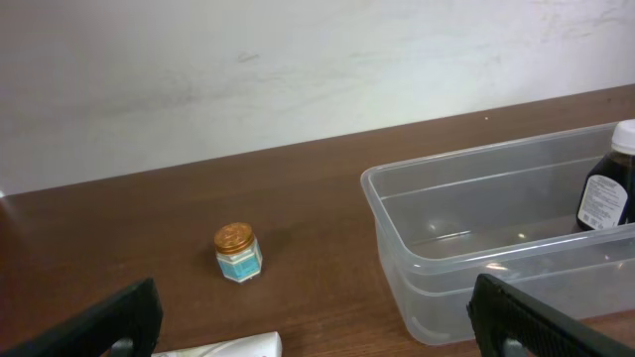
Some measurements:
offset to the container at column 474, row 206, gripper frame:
Right 16.2 cm; down 10.0 cm; forward 21.7 cm.
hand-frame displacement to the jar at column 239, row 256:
Left 7.7 cm; down 13.4 cm; forward 17.9 cm.
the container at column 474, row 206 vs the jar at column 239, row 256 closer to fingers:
The jar.
